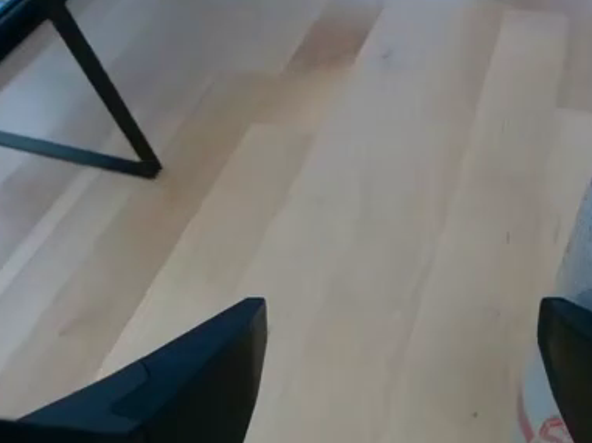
Prompt: What's the depth of the black metal bar at pixel [62, 153] in this frame? Answer in centimetres. Digits only.
Response: 32.9

Prompt: What lateral offset separates the black metal bar at pixel [62, 153] from the gripper's fingertips? Answer in centimetres.
Response: 20.4 to the left

